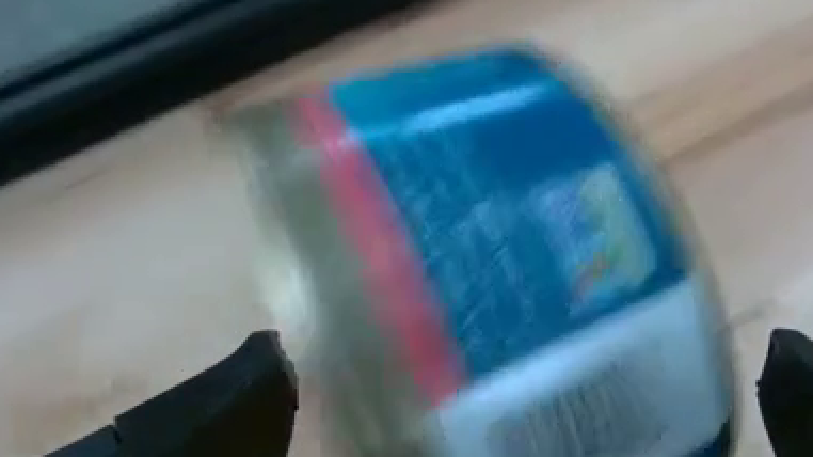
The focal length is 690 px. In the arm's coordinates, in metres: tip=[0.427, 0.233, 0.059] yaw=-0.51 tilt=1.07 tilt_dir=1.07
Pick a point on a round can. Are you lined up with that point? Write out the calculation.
Round can: at (487, 272)
Where the gripper would land, going straight down: (526, 371)
Gap right in the picture ≈ -0.007 m
Gap up in the picture ≈ -0.013 m (measured in the arm's xy plane; from this camera angle, the point appears above the landing spot)
Picture right, in the arm's axes = (cos(yaw), sin(yaw)) = (cos(-0.51), sin(-0.51)) = (0.873, -0.488)
Picture up, in the arm's axes = (-sin(yaw), cos(yaw)) = (0.488, 0.873)
Move = gap right × picture right + gap up × picture up = -0.007 × (0.873, -0.488) + (-0.013) × (0.488, 0.873) = (-0.012, -0.008) m
Goal = tip + move = (0.427, 0.233) + (-0.012, -0.008) = (0.415, 0.225) m
Distance to move = √((-0.012)² + (-0.008)²) = 0.014 m
Lined up (within 0.02 m)? 0.014 < 0.02, so yes
